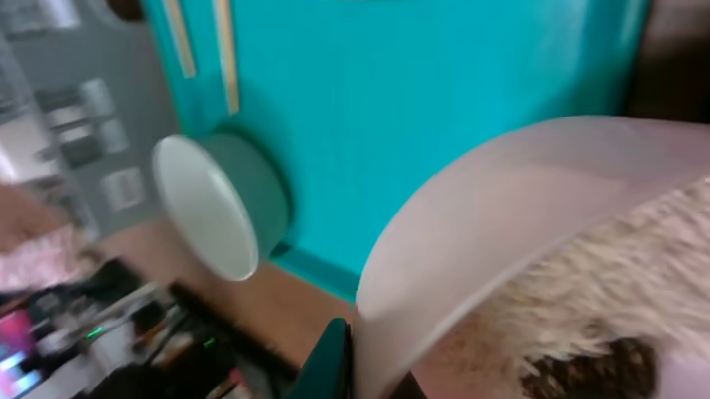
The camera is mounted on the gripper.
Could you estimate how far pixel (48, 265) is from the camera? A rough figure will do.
The distance from the camera to pixel (48, 265) comes out to 1.04 m.
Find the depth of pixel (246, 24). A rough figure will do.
Looking through the camera, pixel (246, 24) is about 0.25 m away.
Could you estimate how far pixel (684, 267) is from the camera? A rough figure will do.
Looking through the camera, pixel (684, 267) is about 0.10 m away.
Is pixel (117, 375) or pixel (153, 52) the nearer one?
Measured from the camera, the closer of pixel (117, 375) and pixel (153, 52) is pixel (153, 52).
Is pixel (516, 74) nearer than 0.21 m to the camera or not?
Yes.
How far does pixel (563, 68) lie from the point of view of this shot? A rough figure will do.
The distance from the camera to pixel (563, 68) comes out to 0.15 m.
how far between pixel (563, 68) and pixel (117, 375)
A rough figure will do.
The distance of pixel (563, 68) from pixel (117, 375) is about 0.51 m.
